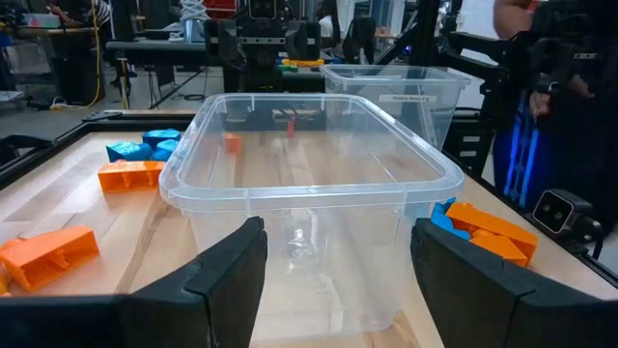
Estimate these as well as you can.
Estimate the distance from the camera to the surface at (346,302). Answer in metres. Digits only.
0.23
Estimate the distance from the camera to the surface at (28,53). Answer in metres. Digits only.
4.13
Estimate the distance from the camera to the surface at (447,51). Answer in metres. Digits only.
0.76
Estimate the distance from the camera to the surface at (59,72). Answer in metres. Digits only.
3.78
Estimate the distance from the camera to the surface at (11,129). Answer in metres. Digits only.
2.98
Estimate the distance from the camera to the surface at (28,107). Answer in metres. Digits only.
3.65
